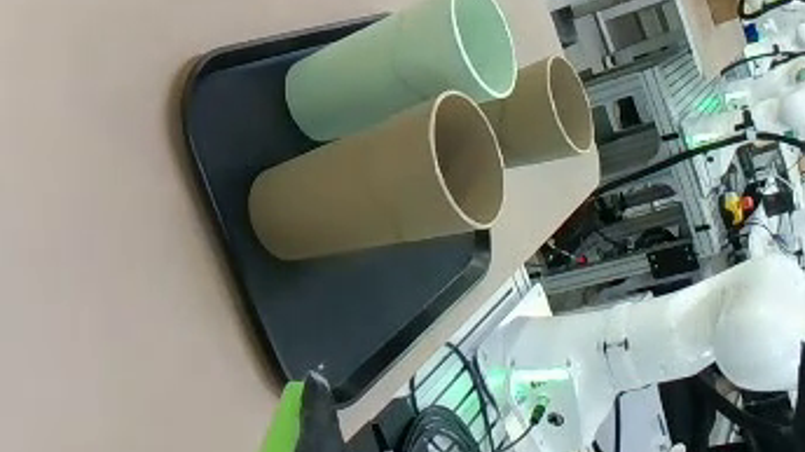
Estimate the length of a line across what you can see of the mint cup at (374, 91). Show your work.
Real span ≈ 17.1 cm
Endpoints: (303, 127), (506, 26)
Span in pixels = √((506 − 303)² + (127 − 26)²) = 227 px
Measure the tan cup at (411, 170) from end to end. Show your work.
Real span ≈ 17.5 cm
Endpoints: (249, 200), (500, 154)
Span in pixels = √((500 − 249)² + (200 − 154)²) = 255 px
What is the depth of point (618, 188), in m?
3.010
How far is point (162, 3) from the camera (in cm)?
53.3
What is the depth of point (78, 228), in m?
0.430
